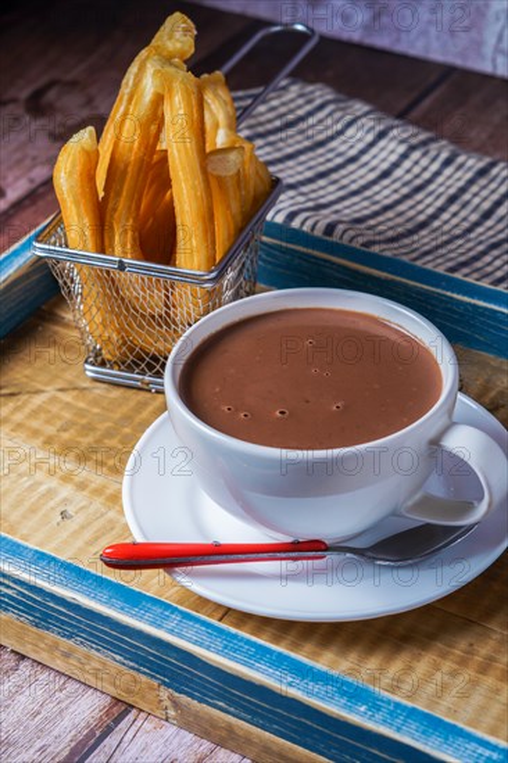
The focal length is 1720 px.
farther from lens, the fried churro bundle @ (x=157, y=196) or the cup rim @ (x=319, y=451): the fried churro bundle
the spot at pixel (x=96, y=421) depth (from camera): 72.0 cm
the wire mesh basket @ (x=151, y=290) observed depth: 72.3 cm
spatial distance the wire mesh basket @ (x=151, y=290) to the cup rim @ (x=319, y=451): 15.6 cm
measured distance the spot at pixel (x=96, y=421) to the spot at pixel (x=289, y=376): 12.0 cm
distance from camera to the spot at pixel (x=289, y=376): 63.1 cm
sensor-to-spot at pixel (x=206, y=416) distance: 61.9 cm
